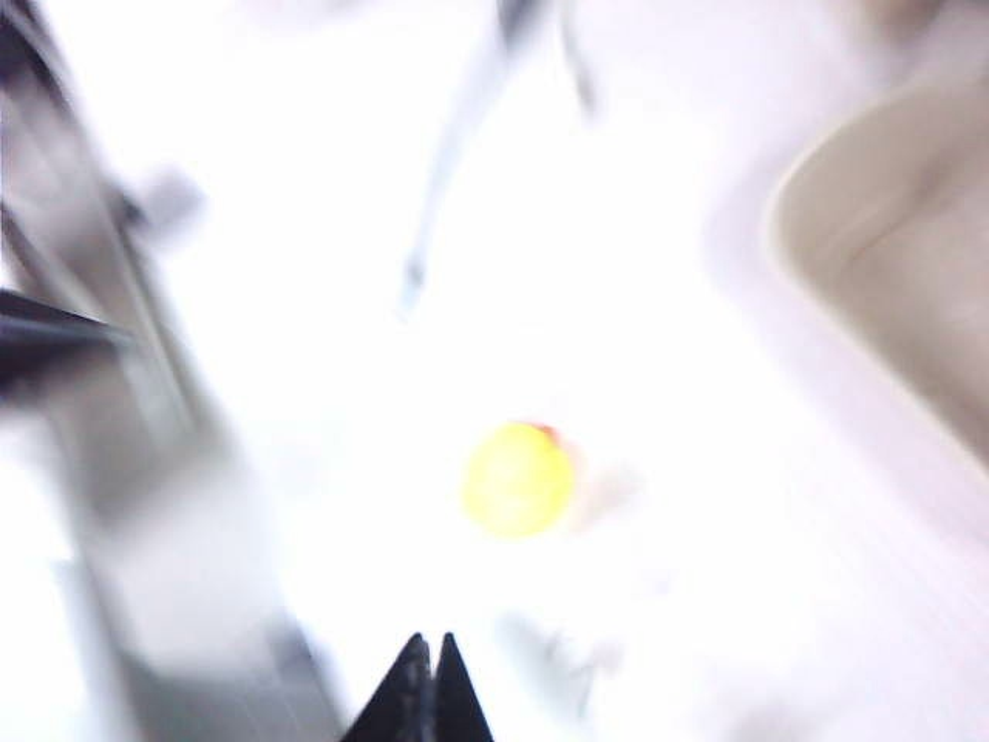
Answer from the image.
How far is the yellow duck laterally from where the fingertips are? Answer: right by 1.2 cm
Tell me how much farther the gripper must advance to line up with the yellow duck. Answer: 16.4 cm
